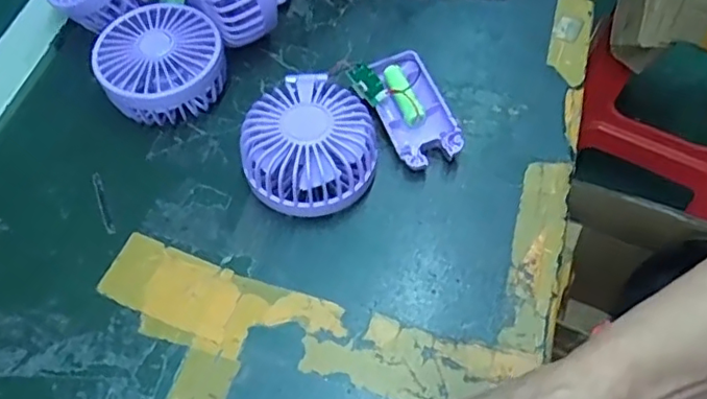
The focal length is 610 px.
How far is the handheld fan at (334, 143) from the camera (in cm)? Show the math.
Opposite edges: (245, 175), (436, 85)
Physical size ≈ 13.9 cm
Size in the image = sqrt((436 - 245)^2 + (175 - 85)^2) = 211 px
Depth = focal length * physical size / size in the image = 610 * 13.9 / 211 = 40.2 cm
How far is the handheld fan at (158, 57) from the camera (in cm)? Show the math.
Opposite edges: (91, 65), (226, 65)
Physical size ≈ 9.6 cm
Size in the image = 226 - 91 = 135 px
Depth = focal length * physical size / size in the image = 610 * 9.6 / 135 = 43.4 cm
